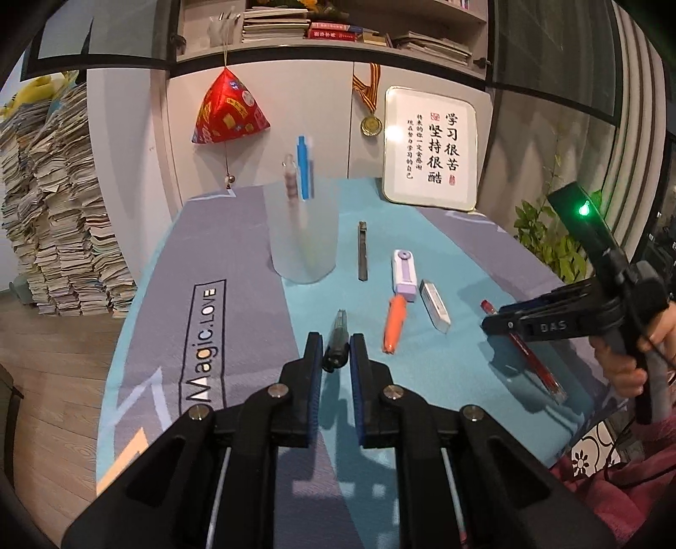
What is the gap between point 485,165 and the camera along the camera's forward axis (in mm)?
860

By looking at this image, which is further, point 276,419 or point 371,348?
point 371,348

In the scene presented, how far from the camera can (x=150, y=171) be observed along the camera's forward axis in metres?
0.518

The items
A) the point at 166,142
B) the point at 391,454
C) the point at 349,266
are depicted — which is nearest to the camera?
the point at 391,454

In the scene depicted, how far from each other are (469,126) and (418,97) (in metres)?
0.117

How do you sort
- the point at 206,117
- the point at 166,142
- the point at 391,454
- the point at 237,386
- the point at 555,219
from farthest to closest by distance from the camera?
the point at 555,219 > the point at 166,142 > the point at 206,117 > the point at 237,386 > the point at 391,454

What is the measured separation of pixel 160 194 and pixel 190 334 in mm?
581

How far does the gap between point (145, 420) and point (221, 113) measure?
54.6 cm

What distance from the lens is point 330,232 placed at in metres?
0.257

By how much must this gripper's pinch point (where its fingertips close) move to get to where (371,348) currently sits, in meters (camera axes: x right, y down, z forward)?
(0.026, 0.026, 0.079)

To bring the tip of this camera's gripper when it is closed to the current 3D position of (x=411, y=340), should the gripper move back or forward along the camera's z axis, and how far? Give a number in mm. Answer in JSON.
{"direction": "forward", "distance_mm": 87}

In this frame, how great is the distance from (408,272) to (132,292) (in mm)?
1044

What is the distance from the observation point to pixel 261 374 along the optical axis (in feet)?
0.598

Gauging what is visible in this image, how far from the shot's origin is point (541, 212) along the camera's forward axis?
55.3cm

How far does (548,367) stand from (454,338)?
0.112 meters

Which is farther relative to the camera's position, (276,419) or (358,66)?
(358,66)

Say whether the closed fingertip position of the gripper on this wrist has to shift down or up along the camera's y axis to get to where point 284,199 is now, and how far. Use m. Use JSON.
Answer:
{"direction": "up", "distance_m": 0.100}

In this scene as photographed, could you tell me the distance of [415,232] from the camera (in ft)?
1.234

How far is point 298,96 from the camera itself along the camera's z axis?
1.863 feet

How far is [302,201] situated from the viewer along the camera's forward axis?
214mm

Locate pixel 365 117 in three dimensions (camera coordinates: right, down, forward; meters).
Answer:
(0.073, -0.455, 0.645)

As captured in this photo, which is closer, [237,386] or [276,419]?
[276,419]

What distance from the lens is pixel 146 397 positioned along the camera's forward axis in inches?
5.78

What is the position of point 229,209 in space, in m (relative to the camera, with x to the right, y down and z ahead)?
(-0.192, -0.115, 0.414)

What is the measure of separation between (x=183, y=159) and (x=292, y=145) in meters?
0.317

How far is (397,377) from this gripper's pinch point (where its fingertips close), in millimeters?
85

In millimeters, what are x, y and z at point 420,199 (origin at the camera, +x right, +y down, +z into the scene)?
(150, -141, 451)
